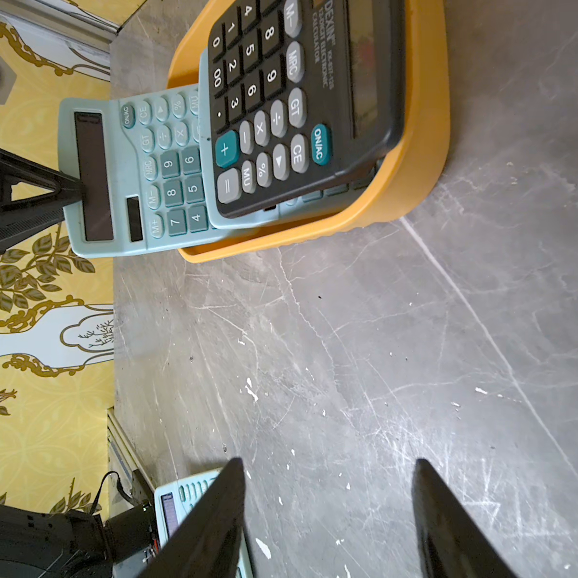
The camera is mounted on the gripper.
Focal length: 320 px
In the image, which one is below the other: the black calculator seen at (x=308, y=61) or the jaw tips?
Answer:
the jaw tips
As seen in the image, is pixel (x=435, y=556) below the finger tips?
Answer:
yep
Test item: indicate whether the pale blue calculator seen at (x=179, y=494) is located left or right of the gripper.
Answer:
left
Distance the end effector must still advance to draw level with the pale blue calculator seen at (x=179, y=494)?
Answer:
19.8 cm
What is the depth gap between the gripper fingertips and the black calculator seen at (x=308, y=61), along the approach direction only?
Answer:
12.9 cm
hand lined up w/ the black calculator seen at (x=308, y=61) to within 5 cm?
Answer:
nope
